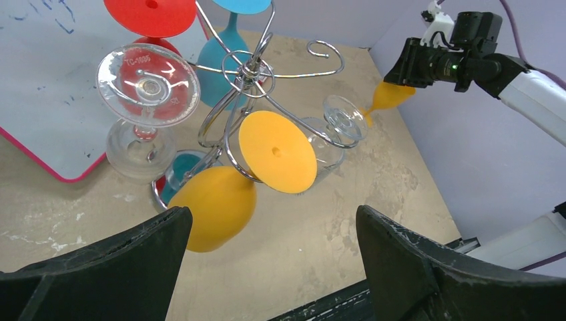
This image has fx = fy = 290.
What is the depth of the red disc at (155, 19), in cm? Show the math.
Actual size ≈ 6.3 cm
Opposite edges: (115, 19), (193, 19)
Apparent size = 193 − 115 = 78 px
Depth = focal length × actual size / apparent size = 290 × 6.3 / 78 = 23.4 cm
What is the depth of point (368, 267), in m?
0.126
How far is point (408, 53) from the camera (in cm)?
59.6
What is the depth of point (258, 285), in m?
0.512
